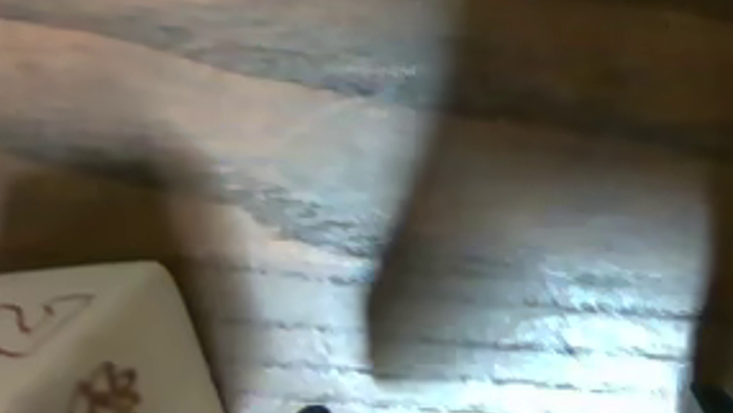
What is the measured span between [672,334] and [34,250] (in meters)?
0.081

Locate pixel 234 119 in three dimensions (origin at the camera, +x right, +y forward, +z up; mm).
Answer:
(-15, 98, 10)

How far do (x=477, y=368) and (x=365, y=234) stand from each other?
0.022 meters

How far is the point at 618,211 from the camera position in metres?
0.088

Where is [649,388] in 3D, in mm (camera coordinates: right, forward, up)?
(34, 96, -22)

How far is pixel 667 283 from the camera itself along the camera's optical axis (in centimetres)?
9.0

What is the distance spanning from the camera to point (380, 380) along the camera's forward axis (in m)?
0.108

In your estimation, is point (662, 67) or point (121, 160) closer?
point (662, 67)

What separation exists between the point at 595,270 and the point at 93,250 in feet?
0.209

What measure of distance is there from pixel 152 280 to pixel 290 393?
23 millimetres

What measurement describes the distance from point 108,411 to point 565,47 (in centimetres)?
6.4

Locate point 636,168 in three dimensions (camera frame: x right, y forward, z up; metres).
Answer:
(0.029, 0.085, 0.004)

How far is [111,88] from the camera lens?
10.2cm

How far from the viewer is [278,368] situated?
11.2 cm

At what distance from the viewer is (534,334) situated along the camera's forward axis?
0.321 feet

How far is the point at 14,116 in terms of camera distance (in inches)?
4.23

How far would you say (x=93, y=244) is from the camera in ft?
0.368

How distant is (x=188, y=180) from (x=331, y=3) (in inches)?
1.16

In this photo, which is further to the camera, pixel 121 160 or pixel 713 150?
pixel 121 160

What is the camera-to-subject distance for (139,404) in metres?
0.103
